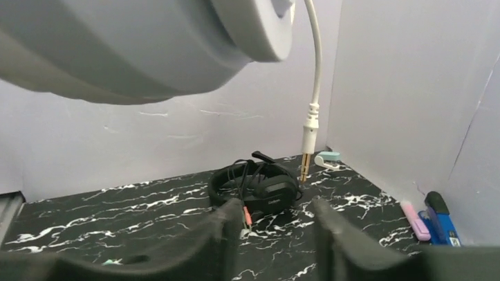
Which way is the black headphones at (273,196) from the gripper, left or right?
Left, judging by the image.
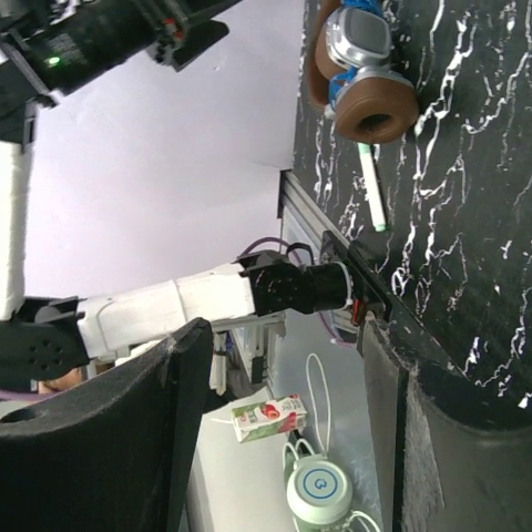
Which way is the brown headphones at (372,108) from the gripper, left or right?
Right, judging by the image.
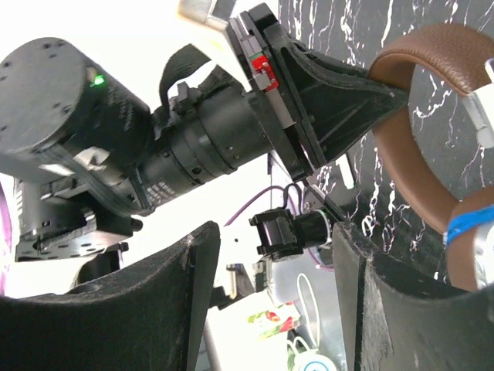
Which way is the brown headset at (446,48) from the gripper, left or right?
Right, judging by the image.
